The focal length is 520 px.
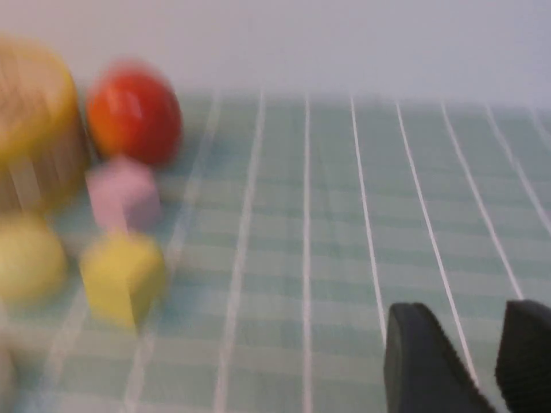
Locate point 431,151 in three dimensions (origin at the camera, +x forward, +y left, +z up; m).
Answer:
(0.526, -0.155, 0.054)

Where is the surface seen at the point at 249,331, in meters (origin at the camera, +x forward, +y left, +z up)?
(0.324, 0.016, -0.078)

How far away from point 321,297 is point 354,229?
83 millimetres

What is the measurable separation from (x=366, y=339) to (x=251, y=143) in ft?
0.853

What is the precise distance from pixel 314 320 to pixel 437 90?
33.1 centimetres

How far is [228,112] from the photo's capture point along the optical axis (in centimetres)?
57.8

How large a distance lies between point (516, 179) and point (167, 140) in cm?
31.8

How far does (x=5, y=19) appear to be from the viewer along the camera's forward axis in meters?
0.530

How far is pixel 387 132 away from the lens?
55.5 centimetres

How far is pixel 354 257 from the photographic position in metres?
0.387

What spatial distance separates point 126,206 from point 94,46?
10.27 inches

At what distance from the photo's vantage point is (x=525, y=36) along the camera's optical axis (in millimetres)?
527

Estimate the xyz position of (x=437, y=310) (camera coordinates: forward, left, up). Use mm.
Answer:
(347, -107, -69)

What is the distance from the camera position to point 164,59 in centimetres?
54.8

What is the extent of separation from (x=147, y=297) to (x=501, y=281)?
245 millimetres

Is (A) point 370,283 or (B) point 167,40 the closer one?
(A) point 370,283

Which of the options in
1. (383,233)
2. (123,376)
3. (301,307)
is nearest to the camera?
(123,376)

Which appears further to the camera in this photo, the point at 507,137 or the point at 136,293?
the point at 507,137

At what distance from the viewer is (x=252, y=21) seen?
1.718 ft

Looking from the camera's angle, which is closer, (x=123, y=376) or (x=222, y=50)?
(x=123, y=376)

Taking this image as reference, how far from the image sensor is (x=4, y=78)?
477 millimetres

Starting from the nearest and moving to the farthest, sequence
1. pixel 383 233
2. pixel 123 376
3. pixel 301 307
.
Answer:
pixel 123 376, pixel 301 307, pixel 383 233

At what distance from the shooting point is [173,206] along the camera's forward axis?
431 millimetres
